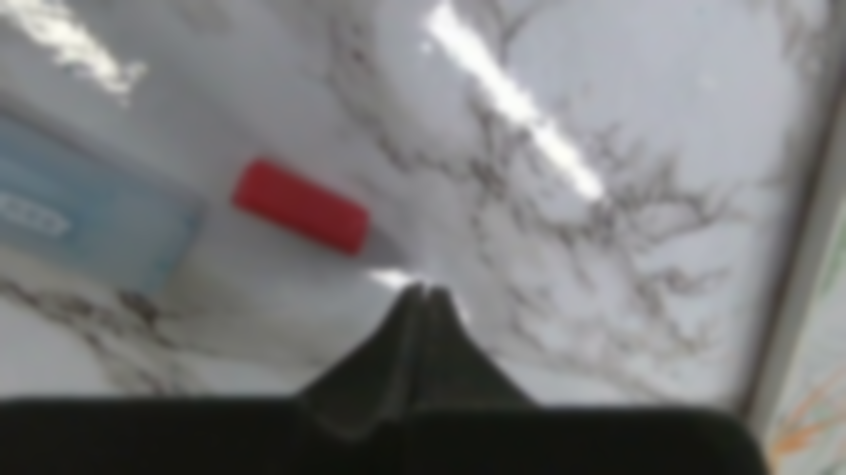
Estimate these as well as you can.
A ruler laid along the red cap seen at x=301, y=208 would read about 0.031 m.
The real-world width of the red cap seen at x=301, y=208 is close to 0.011 m.
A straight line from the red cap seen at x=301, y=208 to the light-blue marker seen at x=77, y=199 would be 0.044 m long.
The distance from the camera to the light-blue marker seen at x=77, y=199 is 0.114 m.
